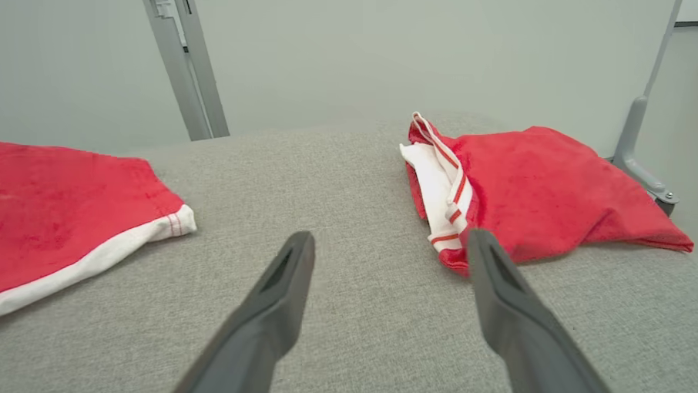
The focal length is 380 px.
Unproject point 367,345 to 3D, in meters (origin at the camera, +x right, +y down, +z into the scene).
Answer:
(0.010, 0.083, 0.206)

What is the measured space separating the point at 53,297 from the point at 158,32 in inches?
21.80

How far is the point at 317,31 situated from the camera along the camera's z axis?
2.314ft

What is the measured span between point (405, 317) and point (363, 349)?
3.2 cm

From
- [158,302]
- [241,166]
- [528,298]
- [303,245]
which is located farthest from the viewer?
[241,166]

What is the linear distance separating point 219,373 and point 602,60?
100.9 cm

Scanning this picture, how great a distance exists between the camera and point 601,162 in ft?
1.033

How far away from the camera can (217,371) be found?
0.067 m

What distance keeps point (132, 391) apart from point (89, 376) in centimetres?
2.7

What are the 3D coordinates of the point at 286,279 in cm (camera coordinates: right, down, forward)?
(-1.5, 1.9, 8.9)

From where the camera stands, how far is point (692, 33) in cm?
261.1

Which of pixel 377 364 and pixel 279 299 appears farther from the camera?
pixel 377 364

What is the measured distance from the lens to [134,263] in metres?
0.268

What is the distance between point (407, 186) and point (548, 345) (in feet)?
0.883

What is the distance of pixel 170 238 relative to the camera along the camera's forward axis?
28.8 centimetres

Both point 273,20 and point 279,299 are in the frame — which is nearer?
point 279,299

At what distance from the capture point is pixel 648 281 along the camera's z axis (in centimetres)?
23.1

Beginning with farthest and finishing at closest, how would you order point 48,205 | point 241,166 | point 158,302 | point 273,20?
1. point 273,20
2. point 241,166
3. point 48,205
4. point 158,302

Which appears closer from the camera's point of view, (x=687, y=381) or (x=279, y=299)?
(x=279, y=299)

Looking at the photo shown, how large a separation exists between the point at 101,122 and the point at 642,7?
110.8cm

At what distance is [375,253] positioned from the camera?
0.865ft

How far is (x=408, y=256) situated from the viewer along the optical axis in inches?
10.20

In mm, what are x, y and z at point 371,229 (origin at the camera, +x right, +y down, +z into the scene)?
(17, 25, 286)
